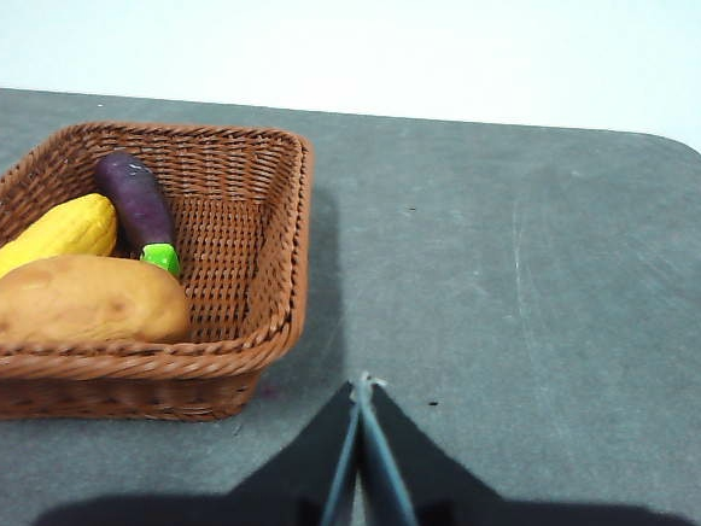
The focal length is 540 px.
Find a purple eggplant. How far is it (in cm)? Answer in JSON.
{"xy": [135, 205], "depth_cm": 35.5}
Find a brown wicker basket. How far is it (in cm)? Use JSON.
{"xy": [241, 210], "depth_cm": 44.2}
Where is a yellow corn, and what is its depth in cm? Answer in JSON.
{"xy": [53, 239], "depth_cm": 29.8}
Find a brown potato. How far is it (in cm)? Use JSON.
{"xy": [79, 303], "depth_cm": 23.7}
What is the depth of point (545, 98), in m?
0.70
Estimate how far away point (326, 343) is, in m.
0.33
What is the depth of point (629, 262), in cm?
44.0
